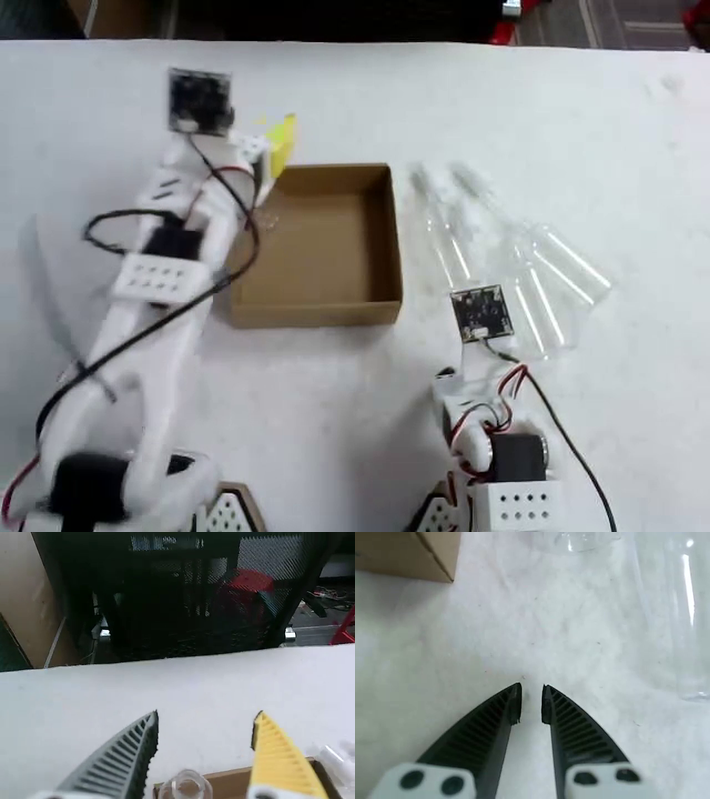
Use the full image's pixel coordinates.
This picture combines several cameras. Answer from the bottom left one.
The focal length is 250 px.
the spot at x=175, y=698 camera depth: 34.5 centimetres
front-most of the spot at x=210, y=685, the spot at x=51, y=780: The spot at x=51, y=780
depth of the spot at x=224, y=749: 29.7 centimetres
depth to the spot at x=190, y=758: 28.9 centimetres
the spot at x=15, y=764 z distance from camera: 28.5 centimetres
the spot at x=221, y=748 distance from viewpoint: 29.8 centimetres
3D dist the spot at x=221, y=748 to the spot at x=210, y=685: 9.2 centimetres
